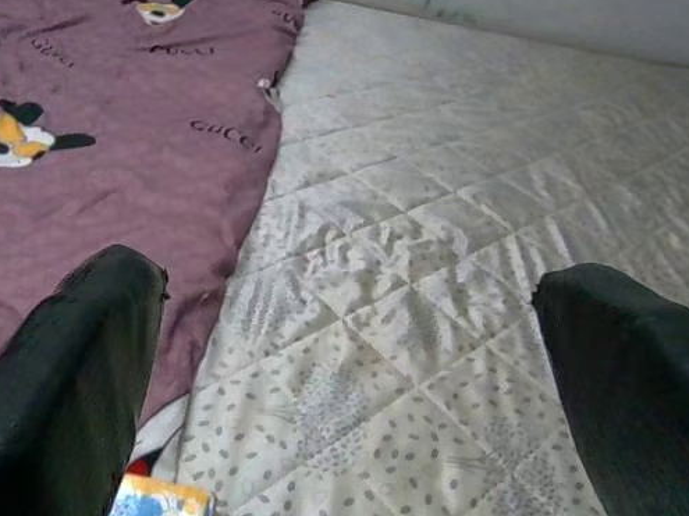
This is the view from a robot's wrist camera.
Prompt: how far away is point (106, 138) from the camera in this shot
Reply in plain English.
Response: Close to 65.2 centimeters.

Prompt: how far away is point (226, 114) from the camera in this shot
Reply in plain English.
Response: Close to 73.8 centimeters.

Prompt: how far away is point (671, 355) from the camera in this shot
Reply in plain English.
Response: Close to 7.0 centimeters.

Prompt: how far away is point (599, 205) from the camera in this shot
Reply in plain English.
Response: Close to 79.9 centimeters.

